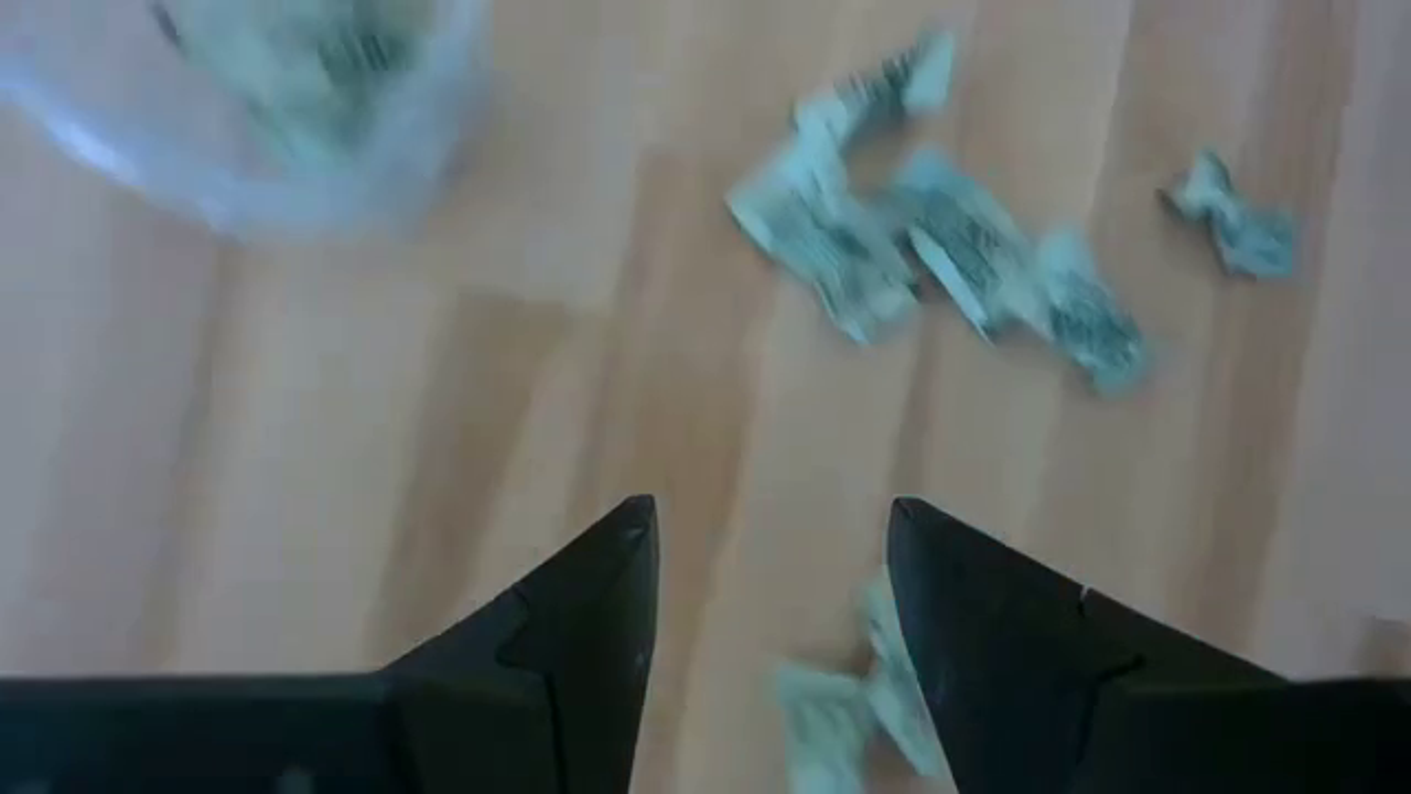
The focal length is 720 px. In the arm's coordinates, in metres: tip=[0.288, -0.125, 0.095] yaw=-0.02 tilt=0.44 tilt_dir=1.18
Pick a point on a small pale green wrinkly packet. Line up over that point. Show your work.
Small pale green wrinkly packet: at (1257, 232)
Going straight down, the gripper lands at: (695, 492)
Error right in the picture ≈ 0.165 m
Error up in the picture ≈ 0.075 m
Picture right, in the arm's axes = (cos(yaw), sin(yaw)) = (cos(-0.02), sin(-0.02)) = (1.000, -0.020)
Picture up, in the arm's axes = (-sin(yaw), cos(yaw)) = (0.020, 1.000)
Move = error right · picture right + error up · picture up = 0.165 · (1.000, -0.020) + 0.075 · (0.020, 1.000) = (0.167, 0.072) m
Target = tip + move = (0.288, -0.125) + (0.167, 0.072) = (0.455, -0.053) m
Distance to move = √(0.167² + 0.072²) = 0.182 m
Already lined up (within 0.02 m)? 0.182 ≥ 0.02, so no
